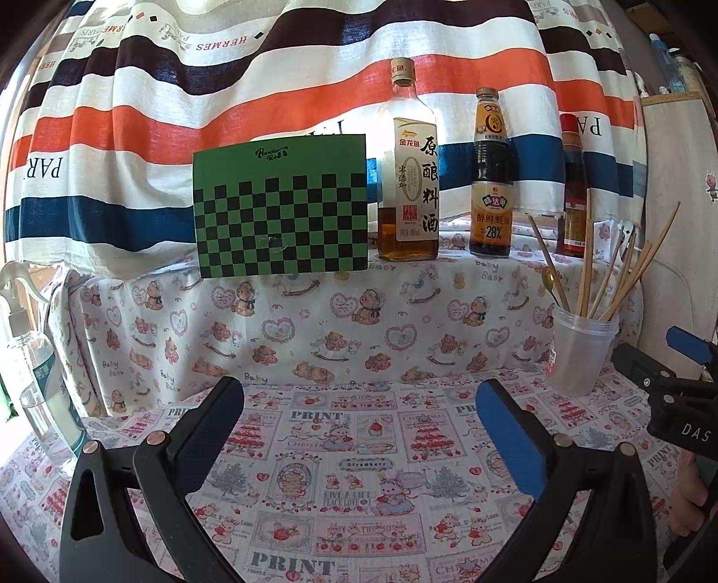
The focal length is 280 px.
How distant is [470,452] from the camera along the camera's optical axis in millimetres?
205

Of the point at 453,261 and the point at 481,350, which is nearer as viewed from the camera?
the point at 453,261

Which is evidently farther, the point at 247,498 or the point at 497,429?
the point at 247,498

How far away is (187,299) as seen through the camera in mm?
277

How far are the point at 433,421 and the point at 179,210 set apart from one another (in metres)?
0.391

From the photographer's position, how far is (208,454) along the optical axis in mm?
71

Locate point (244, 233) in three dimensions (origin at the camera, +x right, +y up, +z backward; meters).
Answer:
(-0.108, 0.064, -0.244)

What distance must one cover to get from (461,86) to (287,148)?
0.277m

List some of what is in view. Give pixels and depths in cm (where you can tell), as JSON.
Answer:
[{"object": "cup", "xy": [581, 352], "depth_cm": 23.6}, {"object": "chopsticks", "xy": [586, 276], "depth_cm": 20.9}, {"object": "dark sauce bottle", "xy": [491, 179], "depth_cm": 30.2}, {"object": "green checkered box", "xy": [281, 208], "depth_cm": 23.9}, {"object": "spray bottle", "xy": [32, 372]}, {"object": "cooking wine bottle", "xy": [407, 179], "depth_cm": 27.3}]

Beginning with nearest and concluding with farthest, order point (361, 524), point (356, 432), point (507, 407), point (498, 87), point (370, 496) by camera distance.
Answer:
point (507, 407) → point (361, 524) → point (370, 496) → point (356, 432) → point (498, 87)

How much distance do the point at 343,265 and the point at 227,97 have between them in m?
0.289

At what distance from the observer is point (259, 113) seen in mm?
277

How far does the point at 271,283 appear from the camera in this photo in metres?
0.279

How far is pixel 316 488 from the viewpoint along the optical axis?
0.582 feet

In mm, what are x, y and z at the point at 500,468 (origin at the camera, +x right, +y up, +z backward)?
(122, -144, -180)

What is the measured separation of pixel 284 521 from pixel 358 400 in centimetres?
16.8

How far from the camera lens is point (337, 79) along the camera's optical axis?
30.0cm

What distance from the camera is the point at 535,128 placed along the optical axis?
25.3 cm
